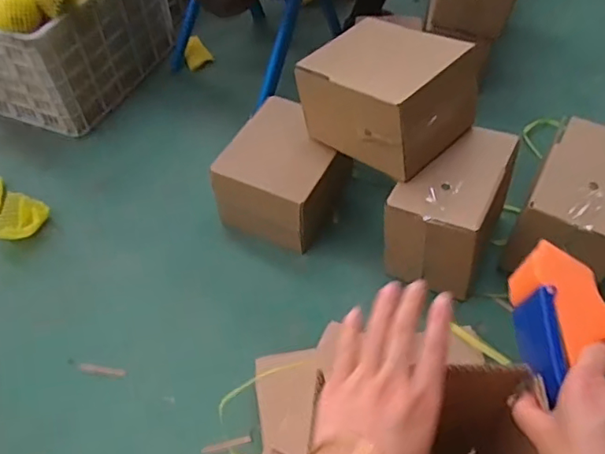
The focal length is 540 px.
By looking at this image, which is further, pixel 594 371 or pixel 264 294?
pixel 264 294

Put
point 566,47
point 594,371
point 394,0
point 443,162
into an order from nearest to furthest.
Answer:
point 594,371 → point 443,162 → point 566,47 → point 394,0

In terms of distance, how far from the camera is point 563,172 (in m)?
0.917

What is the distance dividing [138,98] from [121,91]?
6.4 cm

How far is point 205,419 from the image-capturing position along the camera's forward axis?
898mm

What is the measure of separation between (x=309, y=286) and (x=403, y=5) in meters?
1.067

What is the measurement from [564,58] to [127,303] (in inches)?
44.57

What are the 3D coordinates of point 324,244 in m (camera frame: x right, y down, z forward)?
(0.045, 0.036, 1.095)

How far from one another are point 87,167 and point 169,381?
0.652 metres

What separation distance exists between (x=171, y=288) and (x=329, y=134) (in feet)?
1.421

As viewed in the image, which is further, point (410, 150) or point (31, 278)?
point (31, 278)

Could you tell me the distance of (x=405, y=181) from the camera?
933 millimetres

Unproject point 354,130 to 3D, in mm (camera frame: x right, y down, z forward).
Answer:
(90, -167, 937)

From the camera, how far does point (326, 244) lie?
3.590 feet

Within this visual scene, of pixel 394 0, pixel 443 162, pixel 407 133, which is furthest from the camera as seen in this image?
pixel 394 0

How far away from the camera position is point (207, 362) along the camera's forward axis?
3.165 feet

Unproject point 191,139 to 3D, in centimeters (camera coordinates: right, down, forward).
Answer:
(-28.1, -22.1, 136.4)

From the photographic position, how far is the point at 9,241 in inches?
44.87

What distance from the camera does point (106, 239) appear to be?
115.3 cm

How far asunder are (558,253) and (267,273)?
71.9 centimetres

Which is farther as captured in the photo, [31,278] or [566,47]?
[566,47]

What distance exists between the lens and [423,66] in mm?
863

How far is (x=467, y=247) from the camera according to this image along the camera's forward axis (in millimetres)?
878
